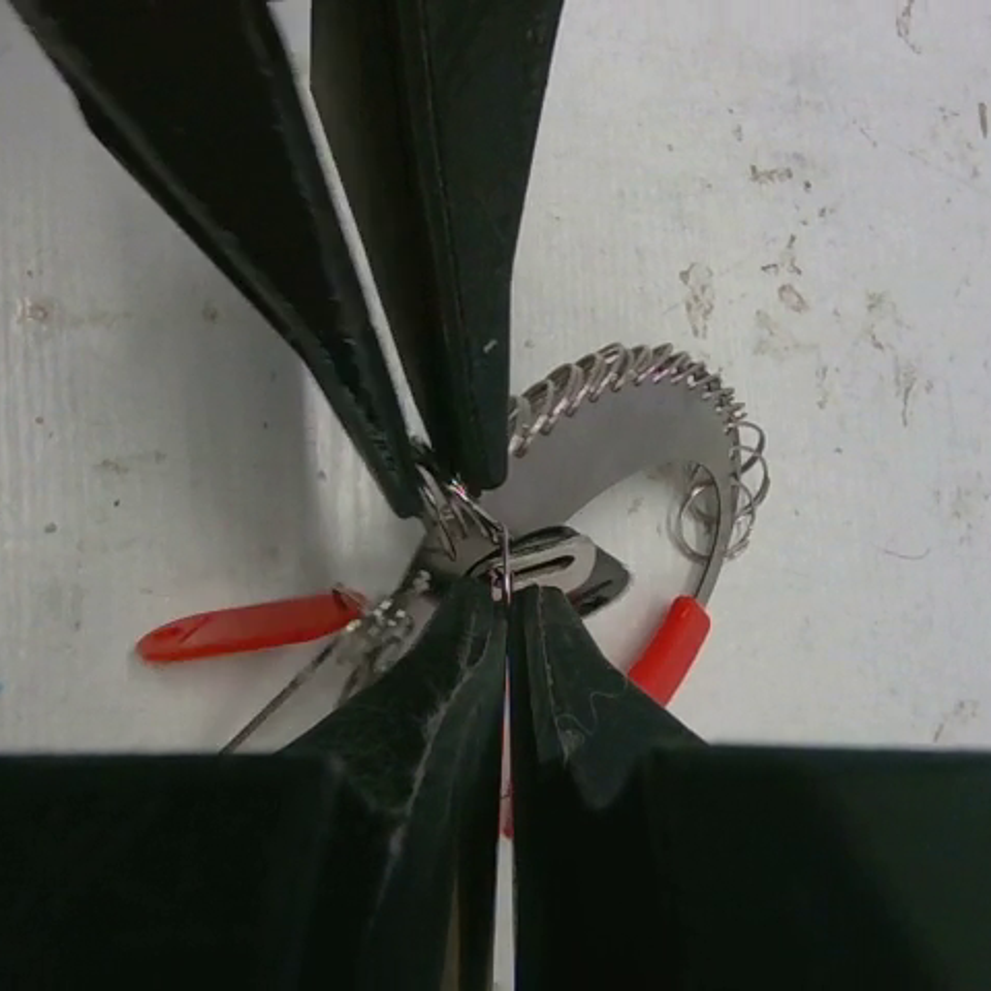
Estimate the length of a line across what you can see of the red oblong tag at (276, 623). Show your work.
Real span ≈ 4.9 cm
Edge pixels: (136, 649), (364, 607)
Span in the image = sqrt((364 - 136)^2 + (649 - 607)^2) = 232 px
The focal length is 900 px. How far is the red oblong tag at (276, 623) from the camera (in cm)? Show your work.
Distance = focal length * real span / span in the image = 900 * 4.9 / 232 = 19.0 cm
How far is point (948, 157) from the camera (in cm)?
29.7
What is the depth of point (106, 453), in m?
0.20
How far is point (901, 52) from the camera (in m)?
0.30
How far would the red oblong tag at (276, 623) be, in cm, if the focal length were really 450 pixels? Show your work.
Distance = focal length * real span / span in the image = 450 * 4.9 / 232 = 9.5 cm
